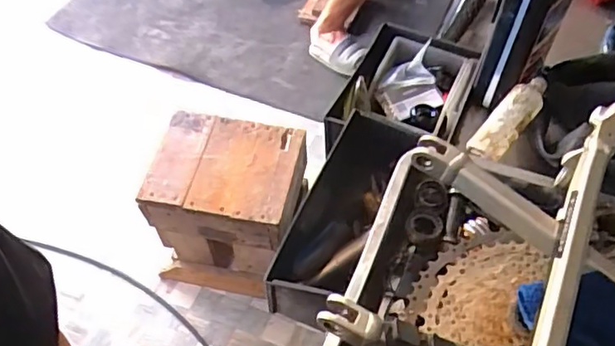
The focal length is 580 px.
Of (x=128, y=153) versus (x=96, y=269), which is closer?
(x=96, y=269)

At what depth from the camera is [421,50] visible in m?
1.198

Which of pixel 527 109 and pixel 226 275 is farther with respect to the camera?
pixel 226 275

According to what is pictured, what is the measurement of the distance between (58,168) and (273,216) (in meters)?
1.331

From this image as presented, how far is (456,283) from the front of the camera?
47.9cm

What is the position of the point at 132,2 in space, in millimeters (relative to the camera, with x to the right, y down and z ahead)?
(-619, -597, 2144)

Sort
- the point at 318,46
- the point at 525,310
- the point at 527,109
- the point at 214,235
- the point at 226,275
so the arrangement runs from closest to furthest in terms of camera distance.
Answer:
the point at 525,310, the point at 527,109, the point at 214,235, the point at 226,275, the point at 318,46

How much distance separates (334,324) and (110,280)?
1252 mm

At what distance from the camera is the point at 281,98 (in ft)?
6.168

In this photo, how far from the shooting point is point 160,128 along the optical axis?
6.557 ft

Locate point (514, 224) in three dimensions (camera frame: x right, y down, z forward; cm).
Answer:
(17.2, 4.3, 47.0)

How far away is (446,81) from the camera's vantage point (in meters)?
1.215

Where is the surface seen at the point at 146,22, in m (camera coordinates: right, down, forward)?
(-0.550, -0.510, 2.065)

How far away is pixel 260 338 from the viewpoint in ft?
4.631

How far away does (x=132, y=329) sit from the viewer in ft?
4.743

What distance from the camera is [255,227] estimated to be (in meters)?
1.178

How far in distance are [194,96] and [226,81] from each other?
0.113 meters

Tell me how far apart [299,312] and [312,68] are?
1.266 meters

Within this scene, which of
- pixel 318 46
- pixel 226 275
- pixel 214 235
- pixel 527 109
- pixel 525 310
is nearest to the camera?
pixel 525 310

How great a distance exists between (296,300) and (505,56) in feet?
1.323

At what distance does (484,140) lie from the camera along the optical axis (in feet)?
2.091

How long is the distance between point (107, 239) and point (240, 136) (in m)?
1.153

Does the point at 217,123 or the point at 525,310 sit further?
the point at 217,123
